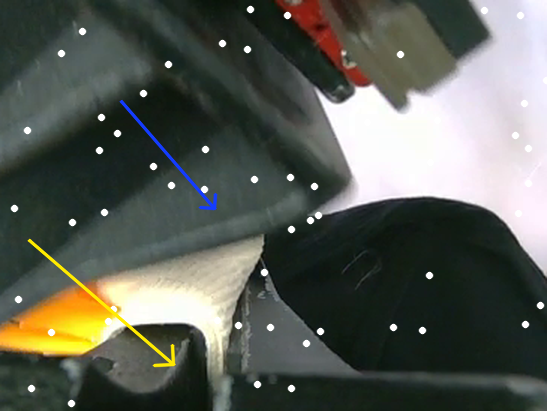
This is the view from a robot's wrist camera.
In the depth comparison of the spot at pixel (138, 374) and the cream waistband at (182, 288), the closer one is the spot at pixel (138, 374).
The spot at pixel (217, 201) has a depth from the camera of 2.8 inches.
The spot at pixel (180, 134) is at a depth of 2.7 inches.
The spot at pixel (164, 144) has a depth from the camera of 2.8 inches.
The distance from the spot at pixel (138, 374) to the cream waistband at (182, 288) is 1.3 inches.
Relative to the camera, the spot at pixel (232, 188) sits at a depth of 2.8 inches.
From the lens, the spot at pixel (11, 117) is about 2.5 inches away.
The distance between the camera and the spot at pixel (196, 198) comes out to 2.9 inches.
